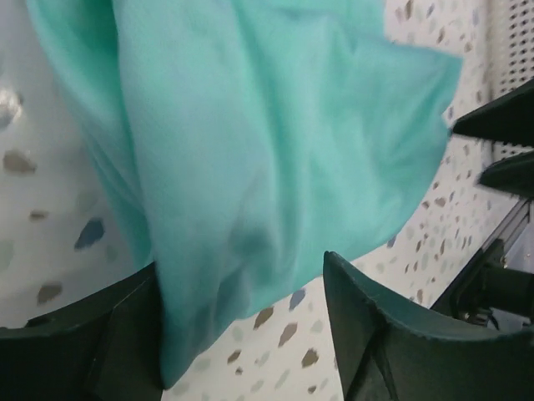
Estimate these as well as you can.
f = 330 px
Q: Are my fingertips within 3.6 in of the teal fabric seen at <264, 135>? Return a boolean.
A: True
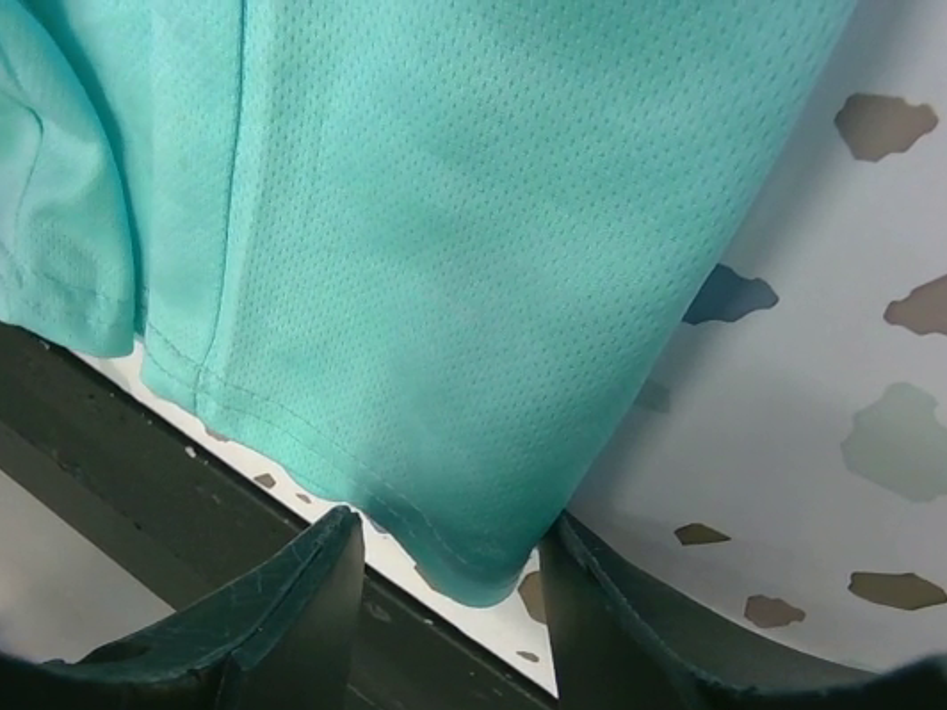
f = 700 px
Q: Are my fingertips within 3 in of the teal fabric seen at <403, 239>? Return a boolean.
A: True
